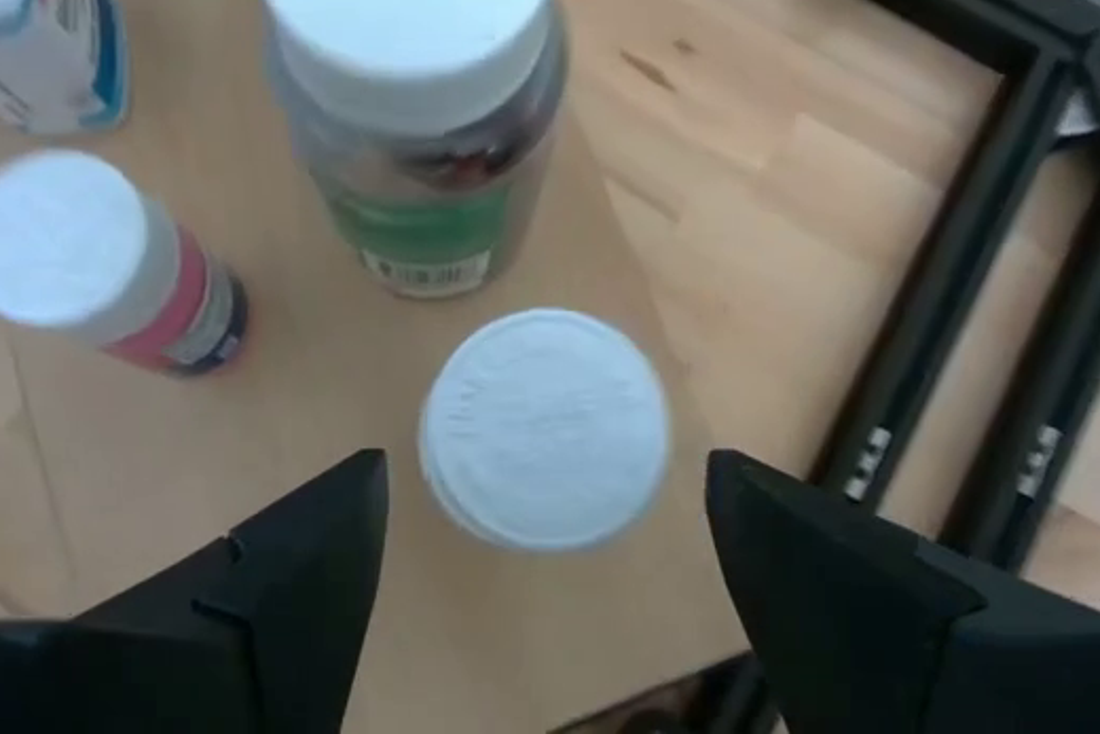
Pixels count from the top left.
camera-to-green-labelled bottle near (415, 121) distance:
118 mm
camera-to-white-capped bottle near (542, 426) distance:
116 mm
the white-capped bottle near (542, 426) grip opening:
42 mm
